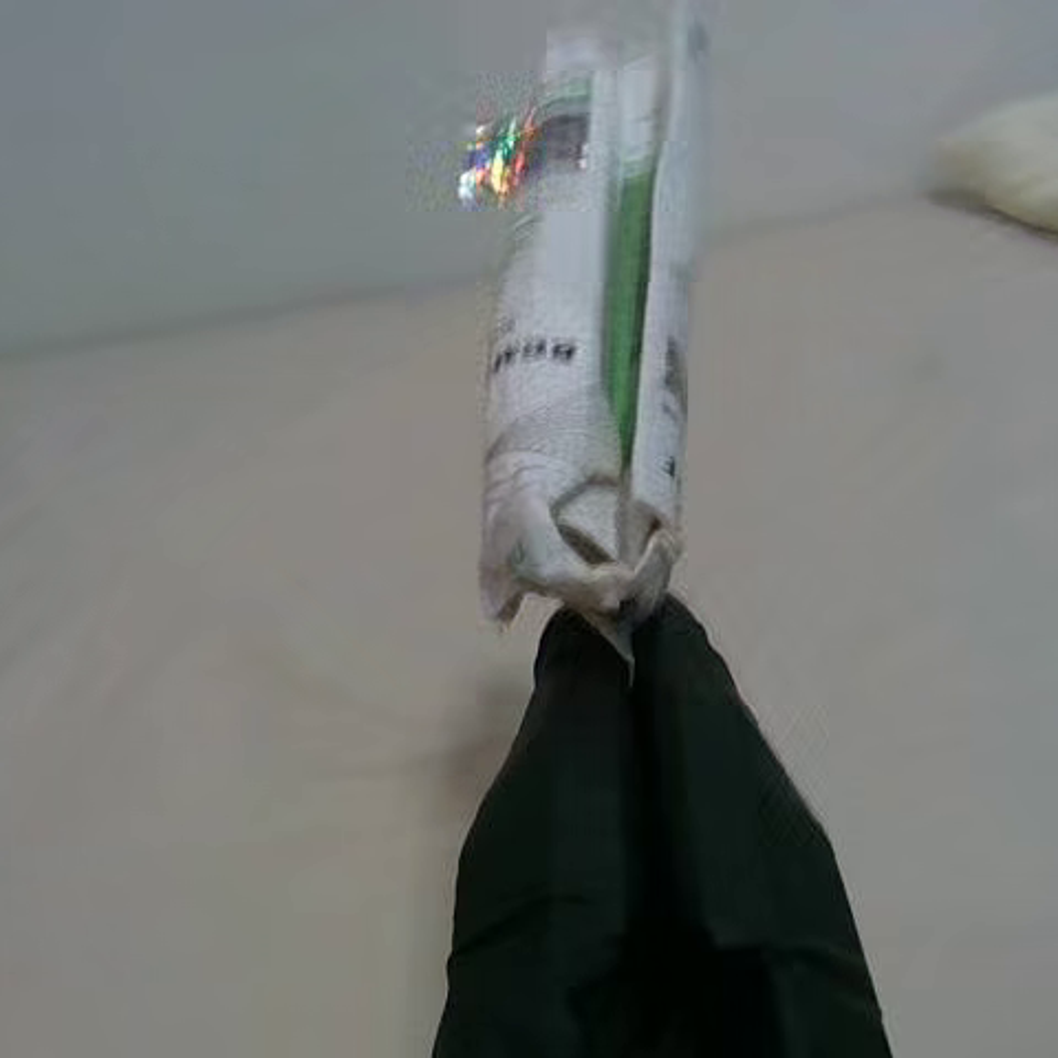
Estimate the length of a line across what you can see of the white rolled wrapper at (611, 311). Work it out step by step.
Real size ~ 3.1 cm
Opposite edges: (496, 305), (688, 316)
Size in the image = sqrt((688 - 496)**2 + (316 - 305)**2) = 192 px
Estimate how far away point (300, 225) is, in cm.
83.0
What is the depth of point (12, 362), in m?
0.86
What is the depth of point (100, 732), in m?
0.36
